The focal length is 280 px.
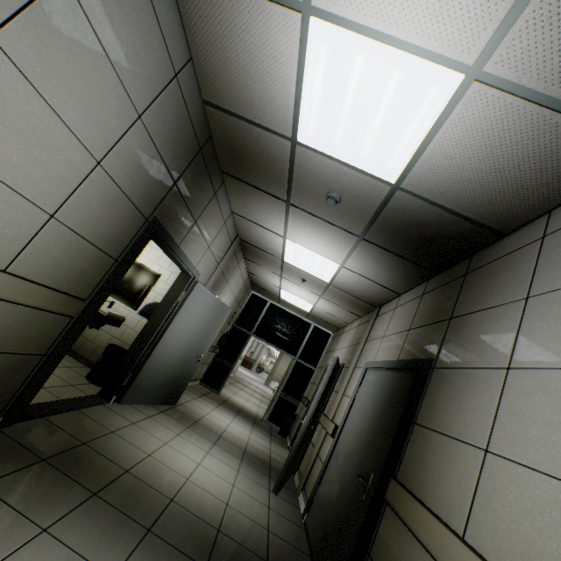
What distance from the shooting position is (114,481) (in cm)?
240

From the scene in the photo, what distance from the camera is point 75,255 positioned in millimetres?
2203

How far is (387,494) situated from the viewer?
2.10 m

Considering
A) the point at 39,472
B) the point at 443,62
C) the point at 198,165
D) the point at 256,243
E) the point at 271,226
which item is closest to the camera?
the point at 443,62

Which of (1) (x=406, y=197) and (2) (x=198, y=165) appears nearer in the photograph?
(1) (x=406, y=197)

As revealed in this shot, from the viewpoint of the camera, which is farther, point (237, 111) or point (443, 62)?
point (237, 111)

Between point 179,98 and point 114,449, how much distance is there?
11.2 ft

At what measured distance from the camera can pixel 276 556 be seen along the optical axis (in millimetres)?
2604

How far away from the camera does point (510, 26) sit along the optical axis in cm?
130

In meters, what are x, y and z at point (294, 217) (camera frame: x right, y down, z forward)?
(0.19, -0.84, 3.78)

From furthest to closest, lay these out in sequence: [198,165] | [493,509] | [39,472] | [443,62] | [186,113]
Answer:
[198,165] > [186,113] > [39,472] > [443,62] > [493,509]

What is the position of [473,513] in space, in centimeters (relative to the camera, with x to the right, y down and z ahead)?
(98, 118, 143)

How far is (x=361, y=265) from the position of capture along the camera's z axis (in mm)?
4035

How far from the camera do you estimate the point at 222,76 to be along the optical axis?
7.63 ft

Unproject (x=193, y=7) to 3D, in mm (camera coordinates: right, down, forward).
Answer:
(-602, -1883, 1935)

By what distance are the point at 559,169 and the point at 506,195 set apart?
1.09 feet

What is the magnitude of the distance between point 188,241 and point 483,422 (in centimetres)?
350

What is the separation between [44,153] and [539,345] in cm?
303

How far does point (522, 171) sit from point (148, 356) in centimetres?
456

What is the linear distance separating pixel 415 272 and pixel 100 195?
3397 millimetres

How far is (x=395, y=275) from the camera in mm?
3822

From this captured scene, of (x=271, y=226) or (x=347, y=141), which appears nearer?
(x=347, y=141)

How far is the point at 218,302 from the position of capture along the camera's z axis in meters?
5.19
